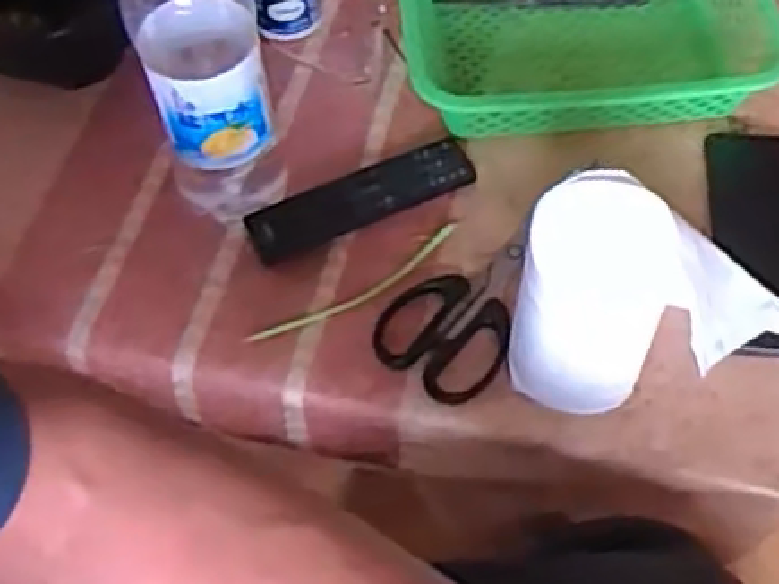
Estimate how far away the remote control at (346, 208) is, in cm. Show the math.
Opposite edges: (251, 244), (466, 154)
Real size parallel to the image plane: about 14.7 cm
Apparent size = sqrt((466 - 251)^2 + (244 - 154)^2) = 233 px
Focal length: about 1060 px
Distance = focal length * real size / apparent size = 1060 * 14.7 / 233 = 66.9 cm
